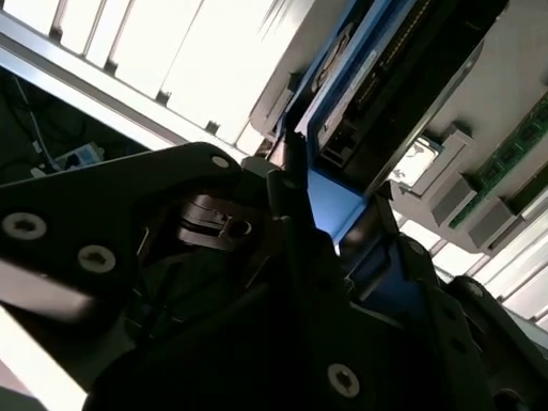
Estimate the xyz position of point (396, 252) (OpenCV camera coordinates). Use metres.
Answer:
(0.034, 0.013, 0.117)

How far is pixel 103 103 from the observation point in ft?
0.986

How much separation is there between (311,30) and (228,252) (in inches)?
7.72

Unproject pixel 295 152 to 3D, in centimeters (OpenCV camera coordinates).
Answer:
(0.7, -1.7, 13.8)

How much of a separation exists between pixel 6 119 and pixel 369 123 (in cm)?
130.1

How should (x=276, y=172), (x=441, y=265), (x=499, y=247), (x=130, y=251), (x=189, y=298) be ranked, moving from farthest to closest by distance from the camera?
(x=189, y=298)
(x=441, y=265)
(x=499, y=247)
(x=276, y=172)
(x=130, y=251)

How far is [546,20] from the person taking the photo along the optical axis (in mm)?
244

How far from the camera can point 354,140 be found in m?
0.133

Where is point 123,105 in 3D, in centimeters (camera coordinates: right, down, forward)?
(-10.7, -7.1, 30.2)

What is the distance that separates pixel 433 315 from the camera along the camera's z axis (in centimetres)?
8.9

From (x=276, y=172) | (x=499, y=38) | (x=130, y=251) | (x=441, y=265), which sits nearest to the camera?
(x=130, y=251)

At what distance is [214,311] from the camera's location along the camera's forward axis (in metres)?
0.076

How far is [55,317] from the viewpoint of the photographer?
6.6cm

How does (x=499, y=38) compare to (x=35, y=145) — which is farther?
(x=35, y=145)

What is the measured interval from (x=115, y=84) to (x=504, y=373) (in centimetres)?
28.2

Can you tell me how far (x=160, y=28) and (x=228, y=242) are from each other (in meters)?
0.213

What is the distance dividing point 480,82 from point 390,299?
8.38 inches

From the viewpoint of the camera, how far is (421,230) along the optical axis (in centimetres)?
32.5

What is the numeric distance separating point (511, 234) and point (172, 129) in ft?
0.821

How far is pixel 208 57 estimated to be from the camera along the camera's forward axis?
278mm

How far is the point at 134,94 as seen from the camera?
0.966ft

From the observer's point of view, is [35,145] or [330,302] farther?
[35,145]
